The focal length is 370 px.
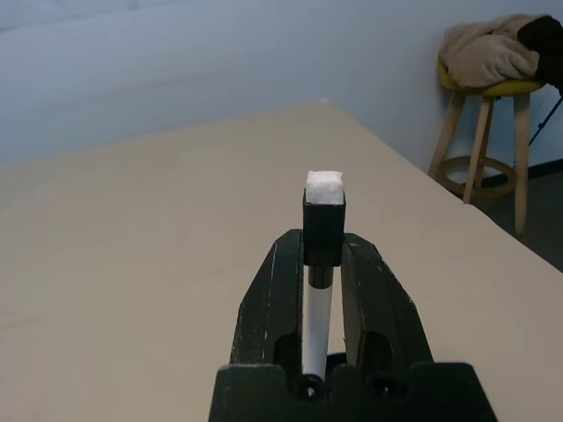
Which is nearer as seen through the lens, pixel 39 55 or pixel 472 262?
pixel 472 262

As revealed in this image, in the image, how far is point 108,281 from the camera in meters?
0.463

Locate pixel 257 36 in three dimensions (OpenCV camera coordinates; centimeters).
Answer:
(-7.9, -59.7, 123.7)

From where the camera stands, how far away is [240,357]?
0.075 metres

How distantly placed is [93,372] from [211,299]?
0.135 metres

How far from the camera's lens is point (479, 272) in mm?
393

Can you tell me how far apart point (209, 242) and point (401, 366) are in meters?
0.452

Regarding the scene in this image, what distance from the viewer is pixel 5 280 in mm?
495

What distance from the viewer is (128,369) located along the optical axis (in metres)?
0.349

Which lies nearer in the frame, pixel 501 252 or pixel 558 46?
pixel 501 252

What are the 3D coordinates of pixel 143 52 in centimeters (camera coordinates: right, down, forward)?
(-44.9, -52.1, 118.5)

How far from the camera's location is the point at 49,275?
492 mm

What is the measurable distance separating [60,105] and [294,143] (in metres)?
0.916

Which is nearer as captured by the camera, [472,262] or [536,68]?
[472,262]

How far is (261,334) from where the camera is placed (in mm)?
81

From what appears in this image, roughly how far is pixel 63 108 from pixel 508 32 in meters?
1.477

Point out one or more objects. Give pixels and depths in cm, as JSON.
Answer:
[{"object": "white marker pen", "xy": [314, 337], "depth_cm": 14.1}]

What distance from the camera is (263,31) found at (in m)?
1.232
